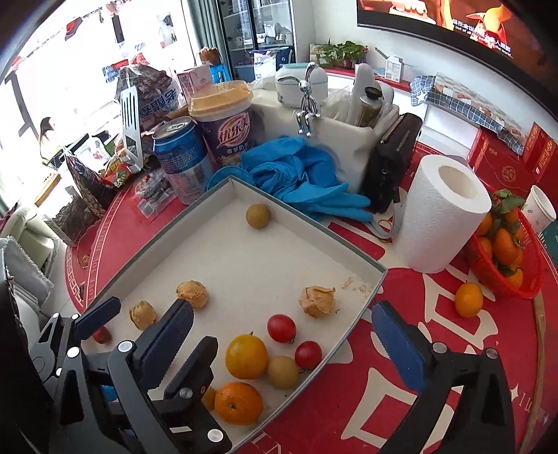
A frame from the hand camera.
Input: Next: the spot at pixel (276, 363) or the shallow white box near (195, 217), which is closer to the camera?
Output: The spot at pixel (276, 363) is in front.
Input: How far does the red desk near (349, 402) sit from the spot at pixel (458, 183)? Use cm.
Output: Straight line: 21.7 cm.
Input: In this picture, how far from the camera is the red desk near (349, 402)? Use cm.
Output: 13.5 cm from the camera.
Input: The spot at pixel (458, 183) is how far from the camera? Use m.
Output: It's about 0.144 m away.
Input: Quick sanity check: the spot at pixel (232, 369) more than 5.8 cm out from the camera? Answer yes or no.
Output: Yes
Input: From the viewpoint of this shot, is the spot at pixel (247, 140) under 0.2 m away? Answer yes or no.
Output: No
